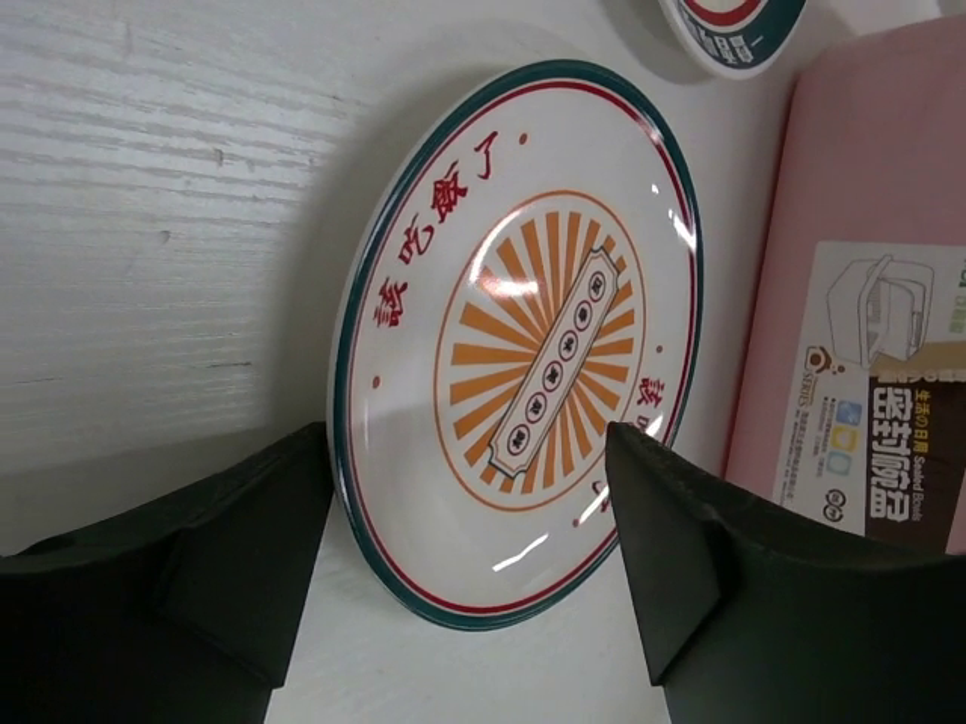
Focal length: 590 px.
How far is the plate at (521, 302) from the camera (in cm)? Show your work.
Physical span ≈ 16.7 cm
Edges: (449, 625), (582, 62)
Span in pixels = √((582 − 449)² + (625 − 62)²) = 578 px
Distance = focal length × physical span ÷ span in pixels = 590 × 16.7 ÷ 578 = 17.0 cm
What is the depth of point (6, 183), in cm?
9.5
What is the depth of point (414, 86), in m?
0.15
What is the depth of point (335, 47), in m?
0.13
